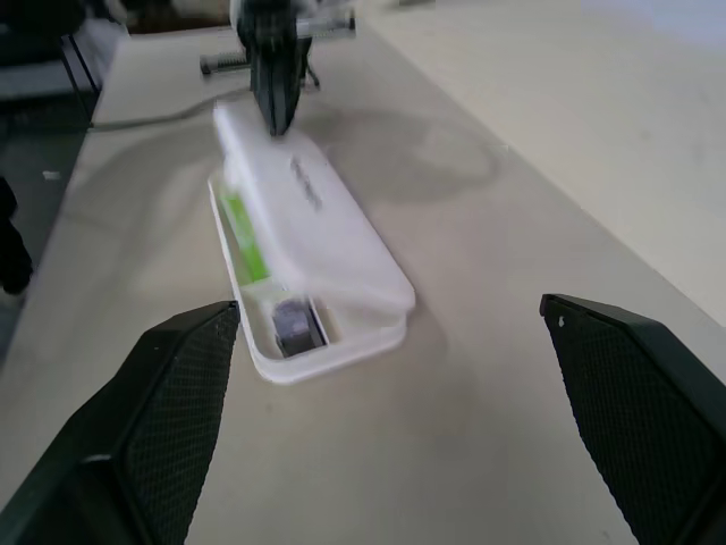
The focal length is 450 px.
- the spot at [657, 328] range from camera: 7.2cm.
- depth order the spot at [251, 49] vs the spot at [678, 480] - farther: The spot at [251, 49].
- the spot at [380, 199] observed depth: 33.9cm.
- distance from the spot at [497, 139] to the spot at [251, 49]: 21.9cm.
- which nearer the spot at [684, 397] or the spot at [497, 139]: The spot at [684, 397].
